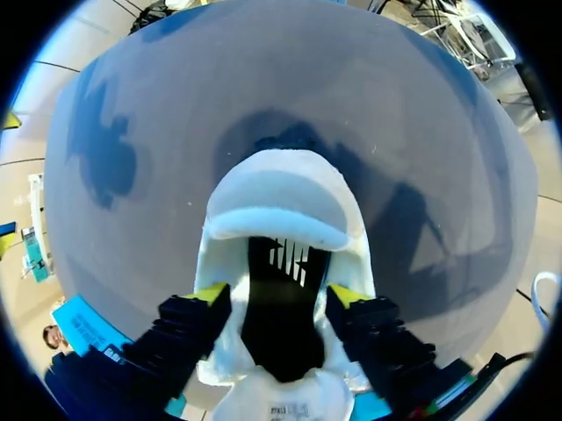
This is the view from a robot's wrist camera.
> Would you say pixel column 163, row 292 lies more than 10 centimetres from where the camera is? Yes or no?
Yes
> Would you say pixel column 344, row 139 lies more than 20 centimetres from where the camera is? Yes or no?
No
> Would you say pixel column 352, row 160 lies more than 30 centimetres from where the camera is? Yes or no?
No
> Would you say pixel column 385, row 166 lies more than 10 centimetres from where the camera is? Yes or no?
Yes
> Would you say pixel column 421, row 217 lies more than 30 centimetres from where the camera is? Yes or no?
No
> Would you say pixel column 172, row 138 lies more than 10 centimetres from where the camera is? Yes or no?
Yes
